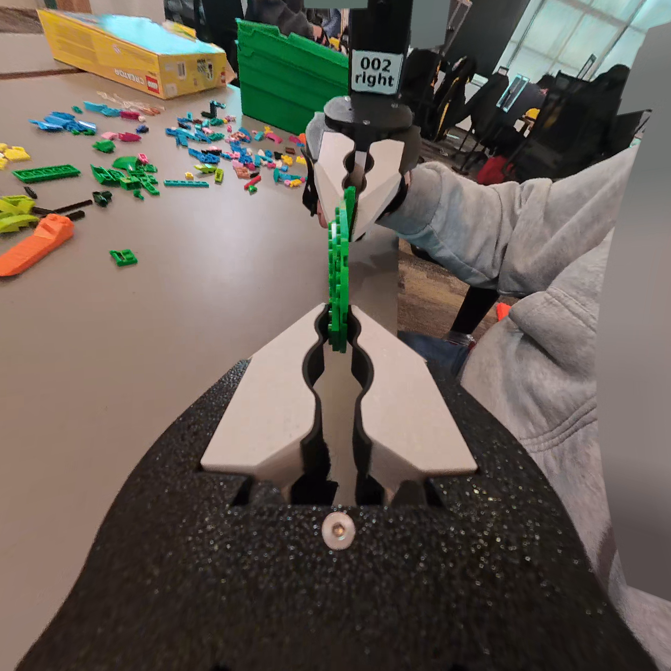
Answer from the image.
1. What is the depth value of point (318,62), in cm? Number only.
48.5
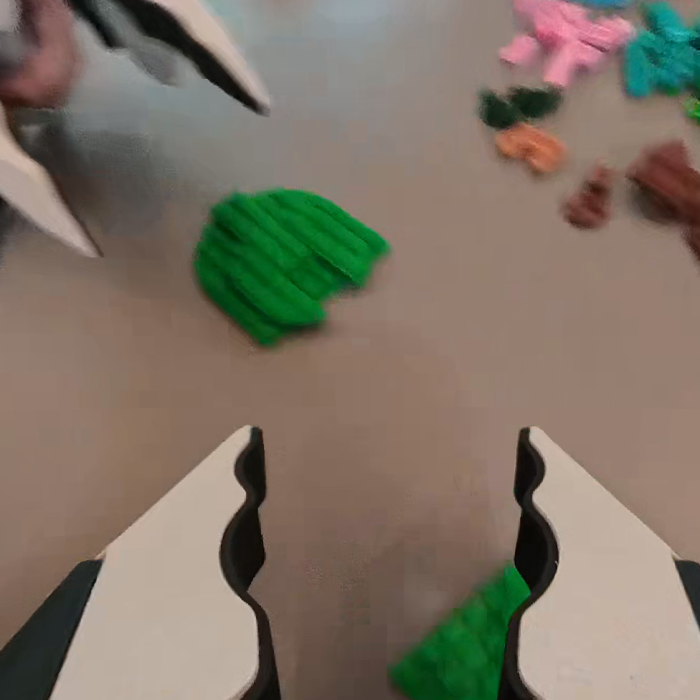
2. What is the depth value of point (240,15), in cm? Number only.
35.3
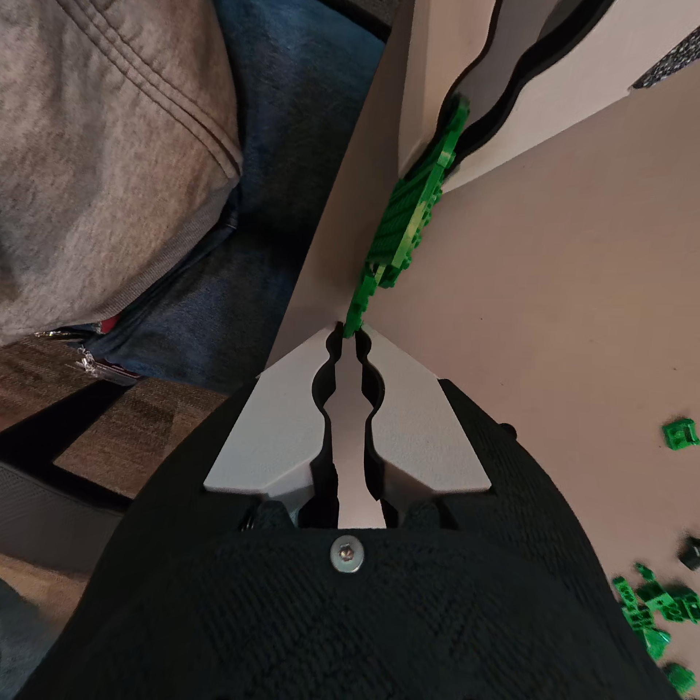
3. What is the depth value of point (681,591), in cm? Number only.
20.8
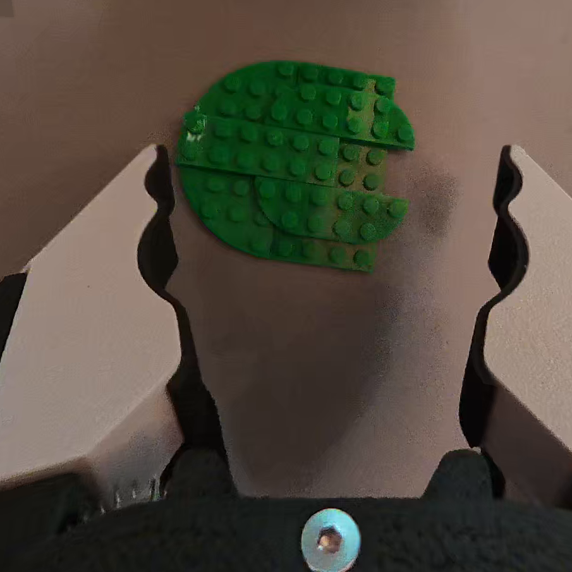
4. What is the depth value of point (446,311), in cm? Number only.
16.2
